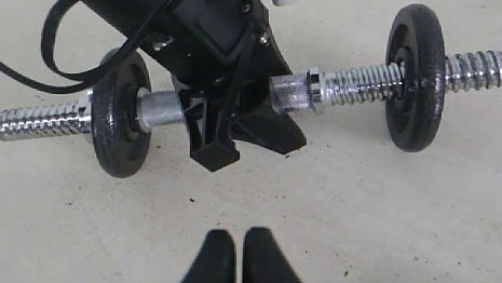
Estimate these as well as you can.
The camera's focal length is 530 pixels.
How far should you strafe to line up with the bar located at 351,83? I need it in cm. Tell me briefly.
Just about 6.9 cm to the right.
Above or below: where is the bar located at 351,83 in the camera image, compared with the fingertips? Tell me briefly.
The bar located at 351,83 appears above the fingertips in the camera image.
